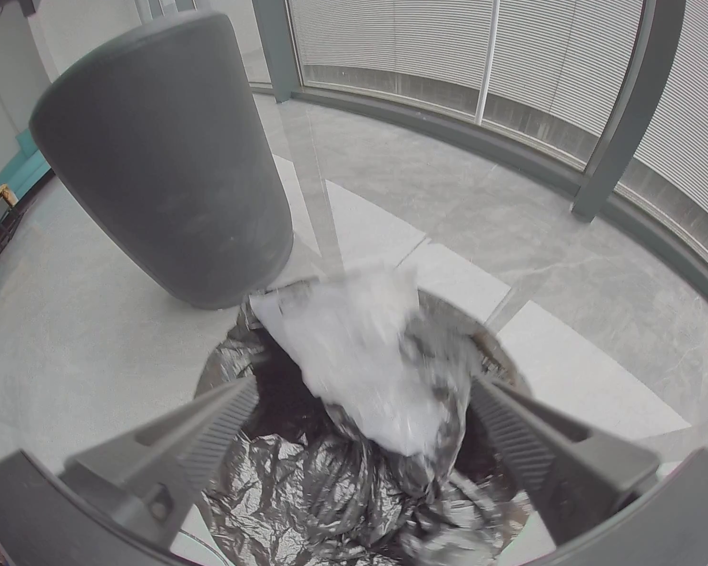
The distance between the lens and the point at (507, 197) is 0.575 m.
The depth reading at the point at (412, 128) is 0.822 m.
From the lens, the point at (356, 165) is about 0.707 m away.
